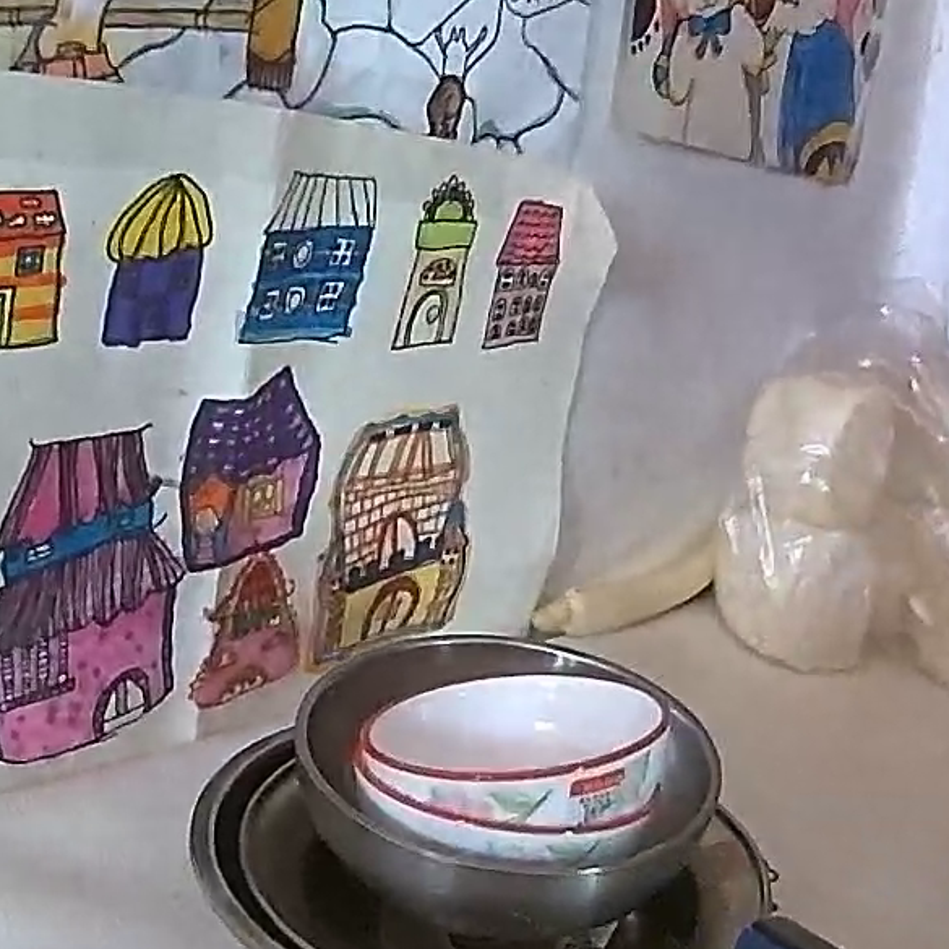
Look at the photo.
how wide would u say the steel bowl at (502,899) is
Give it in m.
0.118
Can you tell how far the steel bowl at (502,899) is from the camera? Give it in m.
0.311
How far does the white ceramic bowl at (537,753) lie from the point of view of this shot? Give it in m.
0.331
